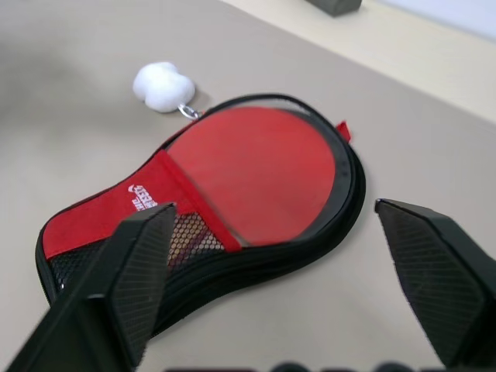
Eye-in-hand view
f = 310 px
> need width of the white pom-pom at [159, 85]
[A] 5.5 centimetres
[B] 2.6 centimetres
[A] 5.5 centimetres
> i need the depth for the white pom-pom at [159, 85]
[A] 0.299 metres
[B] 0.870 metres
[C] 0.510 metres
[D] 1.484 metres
[A] 0.299 metres
